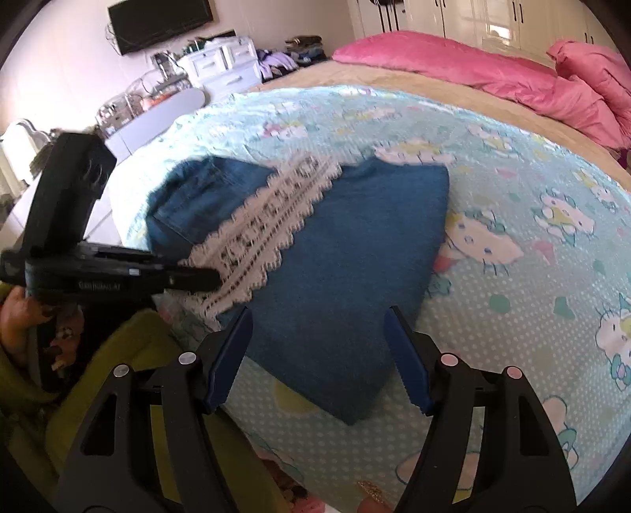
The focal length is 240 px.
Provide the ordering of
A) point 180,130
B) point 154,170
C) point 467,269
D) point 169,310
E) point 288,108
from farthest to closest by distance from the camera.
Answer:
1. point 180,130
2. point 288,108
3. point 154,170
4. point 169,310
5. point 467,269

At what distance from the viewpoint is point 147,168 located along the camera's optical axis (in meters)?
0.480

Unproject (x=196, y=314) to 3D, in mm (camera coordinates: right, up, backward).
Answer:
(-91, -48, -168)

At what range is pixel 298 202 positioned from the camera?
22.3cm

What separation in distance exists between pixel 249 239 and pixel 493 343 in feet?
0.665

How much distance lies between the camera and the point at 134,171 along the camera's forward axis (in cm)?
50.7

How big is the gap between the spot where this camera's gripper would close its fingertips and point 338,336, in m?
0.023

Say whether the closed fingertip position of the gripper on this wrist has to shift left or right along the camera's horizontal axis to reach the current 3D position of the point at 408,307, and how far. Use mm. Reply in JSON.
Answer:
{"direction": "right", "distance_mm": 59}

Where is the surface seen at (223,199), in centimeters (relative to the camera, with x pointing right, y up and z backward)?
(-10.6, 6.0, -26.2)

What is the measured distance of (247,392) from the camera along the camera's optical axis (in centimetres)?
14.1

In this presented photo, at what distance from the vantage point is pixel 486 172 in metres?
0.238

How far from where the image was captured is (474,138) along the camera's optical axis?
0.973 feet

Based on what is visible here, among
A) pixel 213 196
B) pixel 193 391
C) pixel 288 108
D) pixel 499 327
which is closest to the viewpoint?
pixel 193 391

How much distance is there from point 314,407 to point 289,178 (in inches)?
8.20

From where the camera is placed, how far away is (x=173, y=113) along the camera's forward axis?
1135 mm

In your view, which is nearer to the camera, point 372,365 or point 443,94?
point 372,365

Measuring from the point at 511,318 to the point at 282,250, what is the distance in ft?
0.603

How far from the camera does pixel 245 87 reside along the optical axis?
4.731ft

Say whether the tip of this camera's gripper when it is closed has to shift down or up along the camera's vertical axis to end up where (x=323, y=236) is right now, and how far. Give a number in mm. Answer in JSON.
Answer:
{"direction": "up", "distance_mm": 48}

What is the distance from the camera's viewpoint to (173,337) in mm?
179

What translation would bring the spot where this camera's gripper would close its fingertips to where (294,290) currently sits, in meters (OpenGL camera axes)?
(-0.016, 0.010, -0.039)

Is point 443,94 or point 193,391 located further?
point 443,94

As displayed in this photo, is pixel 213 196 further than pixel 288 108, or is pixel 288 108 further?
pixel 288 108

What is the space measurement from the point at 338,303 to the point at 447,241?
108 mm

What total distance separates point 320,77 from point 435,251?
897 millimetres

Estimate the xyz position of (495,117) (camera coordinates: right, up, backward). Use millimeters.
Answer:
(393, 293, -357)

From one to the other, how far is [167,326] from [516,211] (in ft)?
1.170
